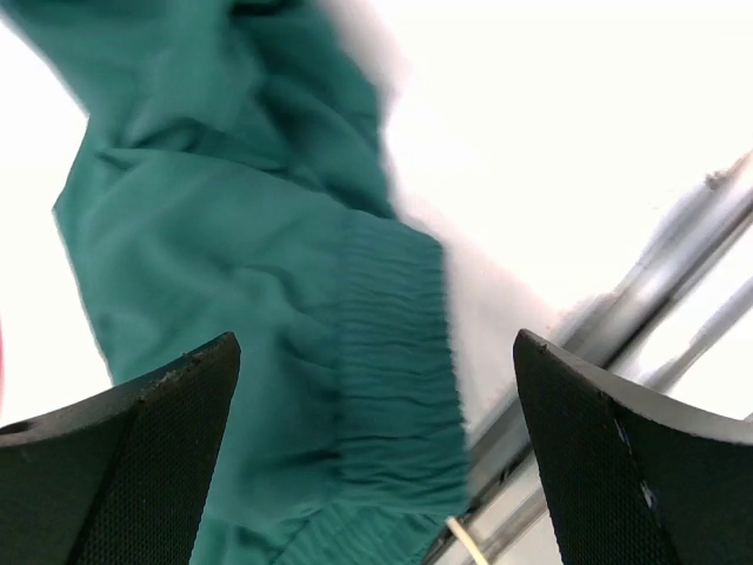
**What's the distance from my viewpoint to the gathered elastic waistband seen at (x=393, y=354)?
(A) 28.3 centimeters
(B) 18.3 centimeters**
B

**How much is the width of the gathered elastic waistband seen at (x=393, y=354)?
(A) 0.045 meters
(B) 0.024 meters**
A

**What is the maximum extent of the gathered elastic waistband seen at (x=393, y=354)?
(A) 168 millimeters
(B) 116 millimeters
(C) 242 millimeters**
B

